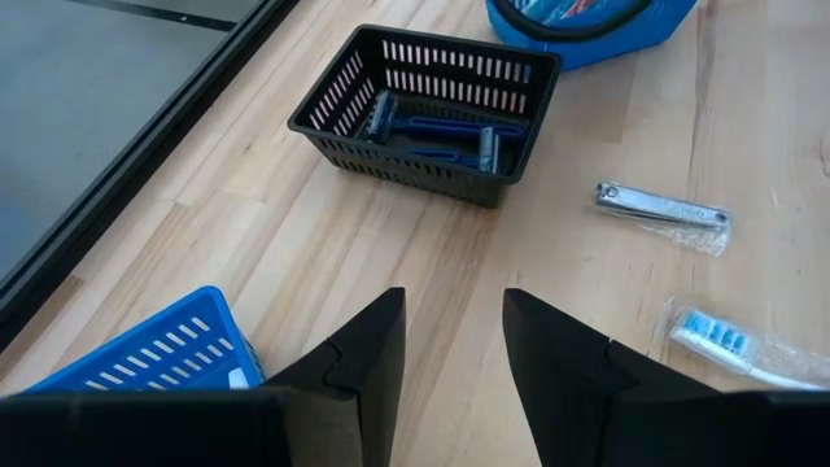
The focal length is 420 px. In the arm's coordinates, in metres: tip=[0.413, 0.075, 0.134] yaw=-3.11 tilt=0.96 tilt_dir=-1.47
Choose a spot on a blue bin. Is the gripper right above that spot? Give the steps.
Blue bin: at (620, 26)
Spot straight below the gripper: (465, 420)
Gap right in the image: about 0.131 m
Gap up in the image: about 0.258 m
Image right, in the arm's axes = (cos(yaw), sin(yaw)) = (cos(-3.11), sin(-3.11)) = (-1.000, -0.032)
Image up, in the arm's axes = (-sin(yaw), cos(yaw)) = (0.032, -1.000)
Move = gap right * image right + gap up * image up = 0.131 * (-1.000, -0.032) + 0.258 * (0.032, -1.000) = (-0.123, -0.262) m
Target = tip + move = (0.413, 0.075) + (-0.123, -0.262) = (0.290, -0.187) m
Length of the move = sqrt((-0.123)^2 + (-0.262)^2) = 0.289 m
Lined up (within 0.02 m)? 0.289 >= 0.02, so no
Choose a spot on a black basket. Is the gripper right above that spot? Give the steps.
Black basket: at (457, 78)
Spot straight below the gripper: (465, 420)
Gap right in the image: about 0.009 m
Gap up in the image: about 0.233 m
Image right, in the arm's axes = (cos(yaw), sin(yaw)) = (cos(-3.11), sin(-3.11)) = (-1.000, -0.032)
Image up, in the arm's axes = (-sin(yaw), cos(yaw)) = (0.032, -1.000)
Move = gap right * image right + gap up * image up = 0.009 * (-1.000, -0.032) + 0.233 * (0.032, -1.000) = (-0.002, -0.233) m
Target = tip + move = (0.413, 0.075) + (-0.002, -0.233) = (0.411, -0.158) m
Length of the move = sqrt((-0.002)^2 + (-0.233)^2) = 0.233 m
Lined up (within 0.02 m)? 0.233 >= 0.02, so no
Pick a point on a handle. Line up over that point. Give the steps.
Handle: at (534, 30)
Spot straight below the gripper: (465, 420)
Gap right in the image: about 0.066 m
Gap up in the image: about 0.244 m
Image right, in the arm's axes = (cos(yaw), sin(yaw)) = (cos(-3.11), sin(-3.11)) = (-1.000, -0.032)
Image up, in the arm's axes = (-sin(yaw), cos(yaw)) = (0.032, -1.000)
Move = gap right * image right + gap up * image up = 0.066 * (-1.000, -0.032) + 0.244 * (0.032, -1.000) = (-0.058, -0.246) m
Target = tip + move = (0.413, 0.075) + (-0.058, -0.246) = (0.355, -0.171) m
Length of the move = sqrt((-0.058)^2 + (-0.246)^2) = 0.253 m
Lined up before moving (within 0.02 m)? 0.253 >= 0.02, so no
